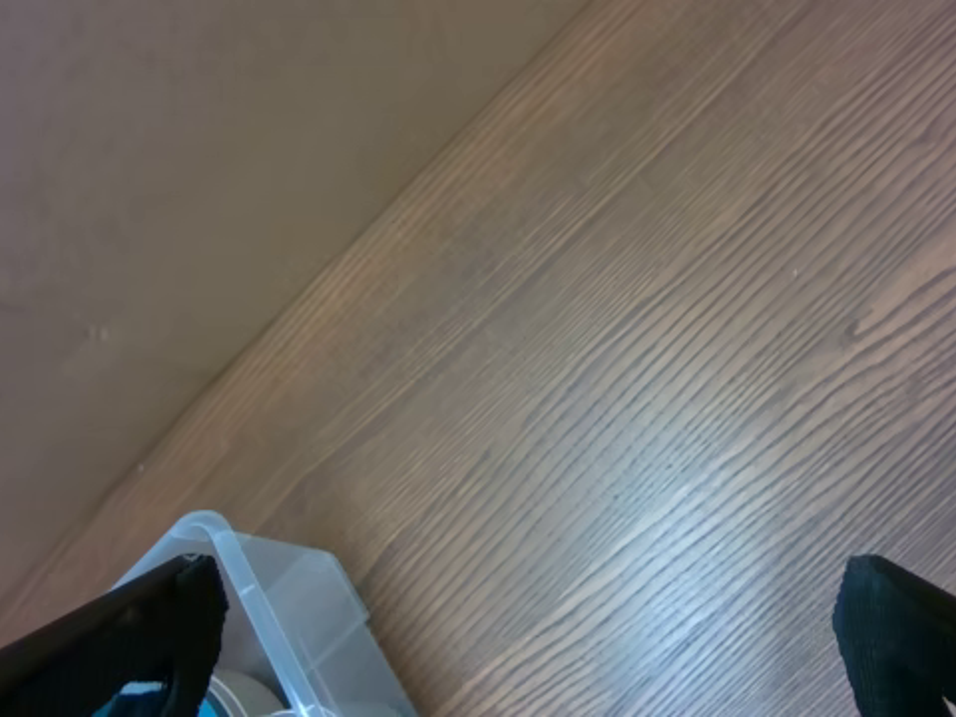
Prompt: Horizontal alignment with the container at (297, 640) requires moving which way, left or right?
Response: It's left for the container at (297, 640).

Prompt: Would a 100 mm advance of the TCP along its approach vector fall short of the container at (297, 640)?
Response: yep

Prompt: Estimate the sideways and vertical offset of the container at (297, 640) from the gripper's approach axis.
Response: You'd move 136 mm to the left and 246 mm down.

